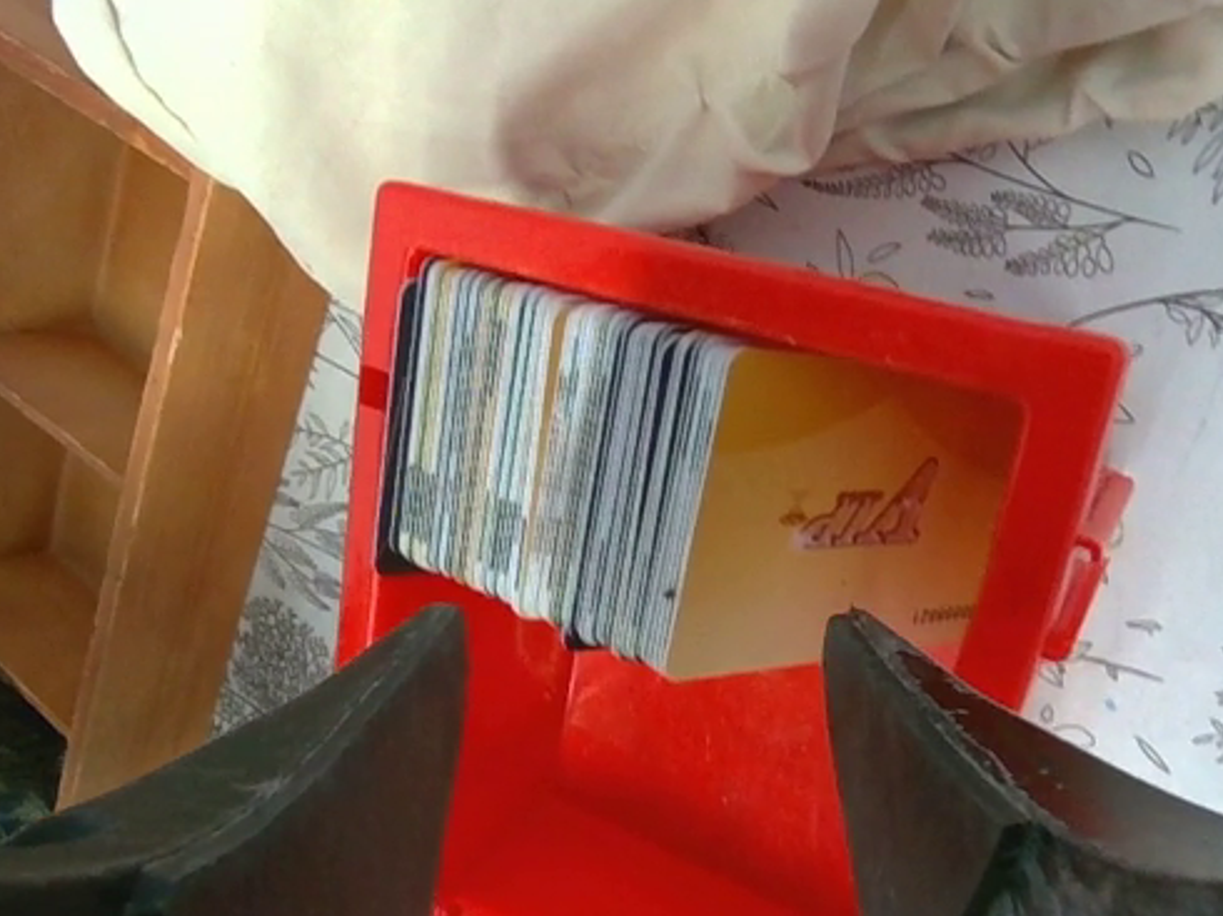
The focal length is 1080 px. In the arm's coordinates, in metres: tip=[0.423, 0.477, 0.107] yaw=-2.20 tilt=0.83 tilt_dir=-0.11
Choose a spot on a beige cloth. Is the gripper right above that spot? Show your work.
Beige cloth: at (590, 46)
Going straight down, the gripper lands at: (681, 600)
Gap right in the image ≈ -0.042 m
Gap up in the image ≈ 0.090 m
Image right, in the arm's axes = (cos(yaw), sin(yaw)) = (cos(-2.20), sin(-2.20)) = (-0.589, -0.808)
Image up, in the arm's axes = (-sin(yaw), cos(yaw)) = (0.808, -0.589)
Move = gap right * image right + gap up * image up = -0.042 * (-0.589, -0.808) + 0.090 * (0.808, -0.589) = (0.097, -0.019) m
Goal = tip + move = (0.423, 0.477) + (0.097, -0.019) = (0.520, 0.458) m
Distance to move = sqrt(0.097^2 + (-0.019)^2) = 0.099 m
Lined up (within 0.02 m)? 0.099 >= 0.02, so no
